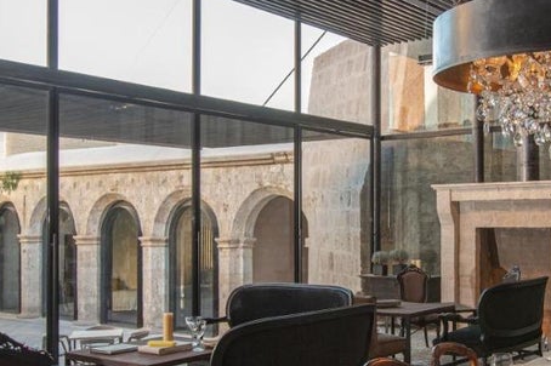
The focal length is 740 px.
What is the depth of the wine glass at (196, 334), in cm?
478.5
